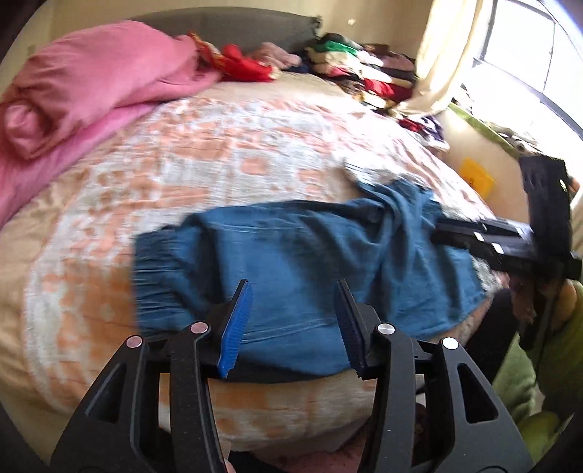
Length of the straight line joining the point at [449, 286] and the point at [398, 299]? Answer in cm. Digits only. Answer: 10.6
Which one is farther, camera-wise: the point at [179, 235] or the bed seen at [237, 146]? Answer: bed seen at [237, 146]
